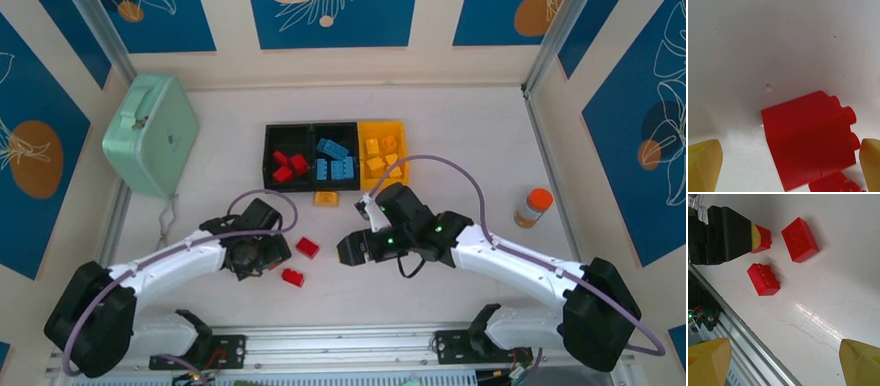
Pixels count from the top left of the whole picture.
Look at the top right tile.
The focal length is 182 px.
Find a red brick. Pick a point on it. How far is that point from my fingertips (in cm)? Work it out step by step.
Where the fingertips would meet: at (790, 148), depth ≈ 9.4 cm
Red brick: at (809, 141), depth ≈ 8.1 cm
Ahead = object depth - fingertip depth = 8.1 - 9.4 = -1.3 cm
Right of the fingertips ≈ 0.8 cm
Down from the fingertips ≈ -0.8 cm
Total distance = √(ahead² + right² + down²) = √((-1.3)² + 0.8² + (-0.8)²) = 1.7 cm
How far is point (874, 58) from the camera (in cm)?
11.1
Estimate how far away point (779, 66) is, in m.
0.101
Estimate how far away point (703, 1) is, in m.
0.085
